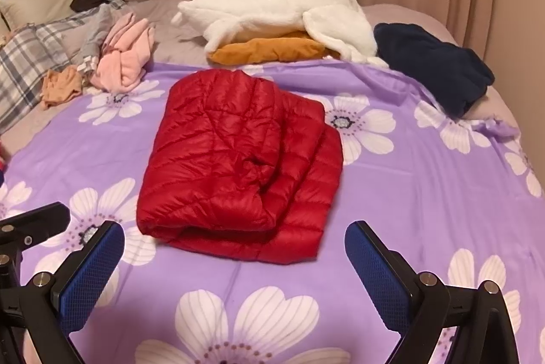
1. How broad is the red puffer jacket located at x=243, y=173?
25 cm
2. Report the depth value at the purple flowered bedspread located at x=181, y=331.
25 cm
